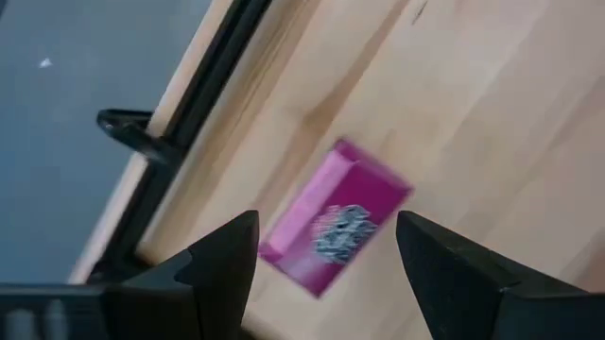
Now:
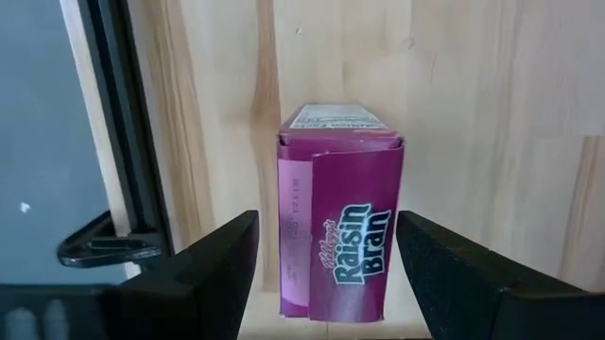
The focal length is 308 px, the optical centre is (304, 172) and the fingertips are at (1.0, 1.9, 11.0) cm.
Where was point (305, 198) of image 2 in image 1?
[330, 183]
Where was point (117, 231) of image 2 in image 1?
[148, 129]
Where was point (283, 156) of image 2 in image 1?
[336, 148]
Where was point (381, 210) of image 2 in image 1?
[373, 221]
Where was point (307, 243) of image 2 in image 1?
[311, 212]
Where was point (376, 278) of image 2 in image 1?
[338, 264]
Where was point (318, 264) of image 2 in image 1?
[308, 230]
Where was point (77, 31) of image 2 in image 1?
out of view
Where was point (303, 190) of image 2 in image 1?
[333, 177]
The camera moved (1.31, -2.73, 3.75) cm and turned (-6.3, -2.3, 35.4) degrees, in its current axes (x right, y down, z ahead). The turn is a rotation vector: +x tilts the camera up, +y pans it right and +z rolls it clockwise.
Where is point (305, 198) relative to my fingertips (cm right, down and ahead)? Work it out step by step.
In image 1: (330, 183)
Lens distortion: small
Corrected for the turn = (330, 183) rotated by (6.3, 2.3, -35.4) degrees = (333, 130)
Shift in y = 130 − 198 = -68 px
Pixels from centre = 130 − 172 = -42 px
Depth = (focal length × move down − pixels from centre × move ahead) ÷ shift = (308 × (-2.73) − (-42) × 3.75) ÷ (-68) = (-840.84 − (-157.5)) ÷ (-68) = -683.34 ÷ (-68) = 10.0 cm
Right of the camera = (x − centre x) × depth ÷ focal length = (305 − 304) × 10.0 ÷ 308 = 0.0 cm
Down from the camera = (y − centre y) × depth ÷ focal length = (198 − 172) × 10.0 ÷ 308 = 0.8 cm
From the fingertips = (right, down, depth) − fingertips = (0.0, 0.8, 10.0) − (1.0, 1.9, 11.0) = (-1.0, -1.1, -1.0) cm
Would the fingertips close on that exact spot? maybe
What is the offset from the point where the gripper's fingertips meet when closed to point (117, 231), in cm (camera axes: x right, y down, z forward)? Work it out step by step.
In image 1: (148, 129)
Lens distortion: small
Corrected for the turn = (148, 129) rotated by (6.3, 2.3, -35.4) degrees = (156, 191)
Shift in y = 191 − 231 = -40 px
Pixels from centre = 191 − 172 = 19 px
Depth = (focal length × move down − pixels from centre × move ahead) ÷ shift = (308 × (-2.73) − 19 × 3.75) ÷ (-40) = (-840.84 − 71.25) ÷ (-40) = -912.09 ÷ (-40) = 22.8 cm
Right of the camera ≈ -14.0 cm
Down from the camera ≈ 4.4 cm
From the fingertips = (right, down, depth) − fingertips = (-14.0, 4.4, 22.8) − (1.0, 1.9, 11.0) = (-15.0, 2.5, 11.8) cm
Would the fingertips close on that exact spot? no
